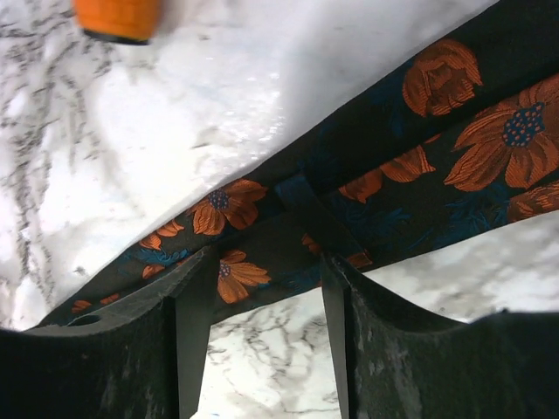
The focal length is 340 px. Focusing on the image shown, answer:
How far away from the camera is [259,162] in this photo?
0.455ft

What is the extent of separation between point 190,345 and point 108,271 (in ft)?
0.358

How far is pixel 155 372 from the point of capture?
7.7 cm

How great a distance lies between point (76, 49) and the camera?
13.4cm

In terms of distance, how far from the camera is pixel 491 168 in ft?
0.376

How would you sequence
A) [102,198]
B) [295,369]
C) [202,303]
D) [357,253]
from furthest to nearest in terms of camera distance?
[295,369]
[102,198]
[357,253]
[202,303]

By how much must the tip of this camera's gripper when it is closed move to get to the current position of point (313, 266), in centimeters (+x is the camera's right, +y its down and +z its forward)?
(2.0, 0.5, 0.4)

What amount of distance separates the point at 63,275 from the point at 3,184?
6.0 centimetres

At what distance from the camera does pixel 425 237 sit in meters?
0.133

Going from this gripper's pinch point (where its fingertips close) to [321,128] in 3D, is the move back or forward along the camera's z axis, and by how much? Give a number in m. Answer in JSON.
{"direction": "back", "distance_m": 0.024}

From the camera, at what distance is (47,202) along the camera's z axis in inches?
7.03

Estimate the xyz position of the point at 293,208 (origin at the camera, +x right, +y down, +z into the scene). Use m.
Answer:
(0.004, -0.002, 0.138)

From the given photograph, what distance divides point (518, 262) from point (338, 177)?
0.257 feet

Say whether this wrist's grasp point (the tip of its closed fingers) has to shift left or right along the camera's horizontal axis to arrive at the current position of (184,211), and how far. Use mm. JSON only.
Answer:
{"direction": "left", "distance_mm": 40}

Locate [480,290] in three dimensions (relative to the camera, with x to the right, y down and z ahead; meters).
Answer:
(0.083, 0.033, 0.142)

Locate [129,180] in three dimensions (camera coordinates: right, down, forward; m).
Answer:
(-0.071, -0.015, 0.159)

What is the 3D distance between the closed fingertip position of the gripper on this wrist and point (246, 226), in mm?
16

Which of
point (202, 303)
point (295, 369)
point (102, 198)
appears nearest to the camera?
point (202, 303)

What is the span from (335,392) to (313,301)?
69 mm

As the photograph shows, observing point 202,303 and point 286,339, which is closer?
point 202,303

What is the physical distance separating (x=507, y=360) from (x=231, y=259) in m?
0.135

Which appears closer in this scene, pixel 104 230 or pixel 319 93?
pixel 319 93

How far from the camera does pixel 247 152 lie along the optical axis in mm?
138

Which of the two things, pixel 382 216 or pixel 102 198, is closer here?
pixel 382 216

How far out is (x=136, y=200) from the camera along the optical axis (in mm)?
163

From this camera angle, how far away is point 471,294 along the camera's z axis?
0.474 feet

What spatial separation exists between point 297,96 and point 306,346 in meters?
0.129
